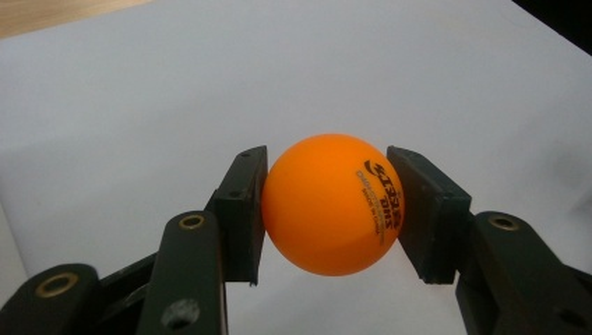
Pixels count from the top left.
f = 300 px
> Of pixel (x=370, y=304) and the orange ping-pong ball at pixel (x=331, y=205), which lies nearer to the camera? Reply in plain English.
Out of pixel (x=370, y=304) and the orange ping-pong ball at pixel (x=331, y=205), closest to the camera is the orange ping-pong ball at pixel (x=331, y=205).
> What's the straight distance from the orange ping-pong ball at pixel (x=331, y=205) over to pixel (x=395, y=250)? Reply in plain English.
Going straight from the orange ping-pong ball at pixel (x=331, y=205) to pixel (x=395, y=250) covers 6.1 inches.
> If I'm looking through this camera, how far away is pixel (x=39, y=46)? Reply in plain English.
Pixel (x=39, y=46) lies at roughly 9.6 inches from the camera.
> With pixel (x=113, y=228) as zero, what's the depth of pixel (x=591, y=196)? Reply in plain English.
Measured from the camera, pixel (x=591, y=196) sits behind pixel (x=113, y=228) by 3.2 inches.
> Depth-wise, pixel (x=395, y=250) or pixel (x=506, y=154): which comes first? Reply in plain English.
For pixel (x=395, y=250) versus pixel (x=506, y=154), closer to the camera is pixel (x=395, y=250).
